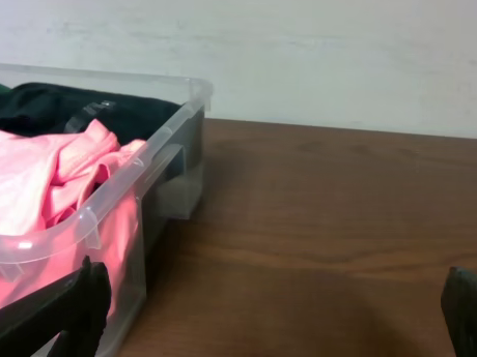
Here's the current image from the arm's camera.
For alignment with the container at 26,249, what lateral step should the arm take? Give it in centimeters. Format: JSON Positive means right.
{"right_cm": -11.8}

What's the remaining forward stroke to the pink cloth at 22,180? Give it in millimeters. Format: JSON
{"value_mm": 118}

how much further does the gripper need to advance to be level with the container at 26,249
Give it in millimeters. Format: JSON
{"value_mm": 54}

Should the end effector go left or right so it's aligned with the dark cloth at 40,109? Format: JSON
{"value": "left"}

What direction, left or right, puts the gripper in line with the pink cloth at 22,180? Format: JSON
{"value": "left"}

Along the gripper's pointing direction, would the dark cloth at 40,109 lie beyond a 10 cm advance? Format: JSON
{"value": true}

